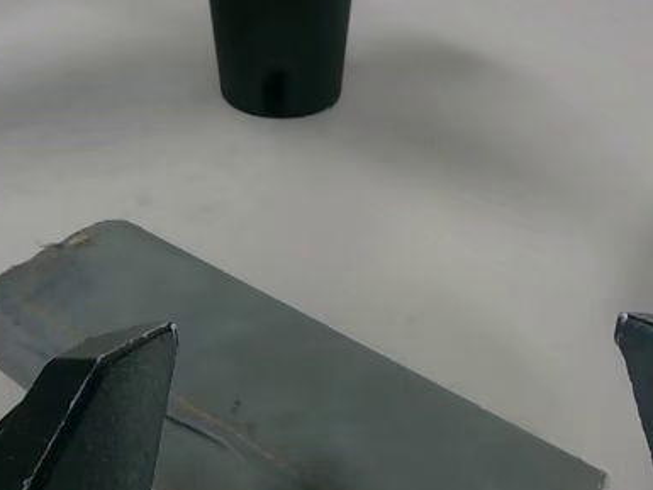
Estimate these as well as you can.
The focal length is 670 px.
Next: the point at [165, 167] or the point at [453, 61], which is closer to the camera? -> That would be the point at [165, 167].
Report the depth value at the point at [61, 375]. Round it. -> 8 centimeters or so.
Estimate how far from the lens the point at [124, 375] is. Round it. -> It's about 8 centimeters away.
What is the distance between the camera and the point at [282, 99]? Round it. -> That's 31 centimeters.
